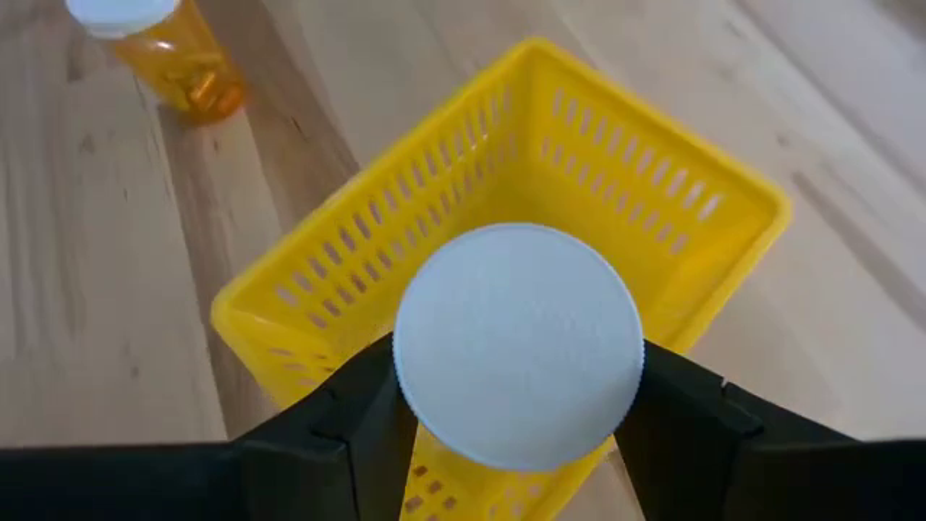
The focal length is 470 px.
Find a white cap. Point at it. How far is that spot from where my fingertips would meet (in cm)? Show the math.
Where the fingertips would meet: at (517, 342), depth ≈ 10.9 cm
White cap: at (520, 348), depth ≈ 8.0 cm
Forward = object depth − fingertip depth = 8.0 − 10.9 = -2.9 cm
Right of the fingertips ≈ -0.2 cm
Down from the fingertips ≈ -0.4 cm
Distance = √(forward² + right² + down²) = √((-2.9)² + (-0.2)² + (-0.4)²) = 2.9 cm
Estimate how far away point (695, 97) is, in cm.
23.4
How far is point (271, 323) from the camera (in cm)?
15.6
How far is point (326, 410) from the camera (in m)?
0.067
